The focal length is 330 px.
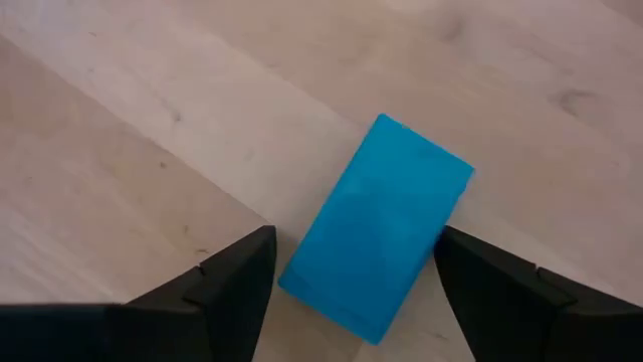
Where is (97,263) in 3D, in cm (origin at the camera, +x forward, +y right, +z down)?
(11.0, -7.7, 2.8)

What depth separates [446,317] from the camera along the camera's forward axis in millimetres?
104

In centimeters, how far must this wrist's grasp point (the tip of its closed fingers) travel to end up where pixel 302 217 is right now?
1.9

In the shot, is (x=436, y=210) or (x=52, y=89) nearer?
(x=436, y=210)

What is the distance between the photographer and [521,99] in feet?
0.377

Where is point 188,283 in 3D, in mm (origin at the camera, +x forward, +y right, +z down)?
(65, -27, 20)

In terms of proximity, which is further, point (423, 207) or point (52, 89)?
point (52, 89)

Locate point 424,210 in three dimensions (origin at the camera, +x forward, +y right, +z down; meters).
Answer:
(0.093, 0.029, 0.008)

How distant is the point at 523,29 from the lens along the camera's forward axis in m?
0.119

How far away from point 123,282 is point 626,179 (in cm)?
17.4

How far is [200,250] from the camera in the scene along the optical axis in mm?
110

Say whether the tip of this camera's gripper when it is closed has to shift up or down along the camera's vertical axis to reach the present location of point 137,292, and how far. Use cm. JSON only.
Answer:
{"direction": "down", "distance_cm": 1.8}

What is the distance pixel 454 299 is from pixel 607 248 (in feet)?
0.193

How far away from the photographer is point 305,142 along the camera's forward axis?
115 mm

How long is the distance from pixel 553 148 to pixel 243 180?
10.8 centimetres

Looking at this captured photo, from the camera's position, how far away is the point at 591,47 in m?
0.117

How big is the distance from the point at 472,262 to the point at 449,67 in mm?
72

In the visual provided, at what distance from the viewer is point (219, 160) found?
114mm

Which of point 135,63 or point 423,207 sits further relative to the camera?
point 135,63

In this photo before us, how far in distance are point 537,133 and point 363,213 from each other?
71 mm

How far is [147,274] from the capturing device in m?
0.109

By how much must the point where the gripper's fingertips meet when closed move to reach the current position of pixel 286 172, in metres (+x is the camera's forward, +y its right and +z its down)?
(0.004, -0.023, -0.022)

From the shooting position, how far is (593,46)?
0.117 metres

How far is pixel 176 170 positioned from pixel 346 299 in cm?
7.3

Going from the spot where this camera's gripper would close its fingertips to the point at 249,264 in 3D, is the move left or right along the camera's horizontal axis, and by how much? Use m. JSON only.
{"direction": "left", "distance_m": 0.029}
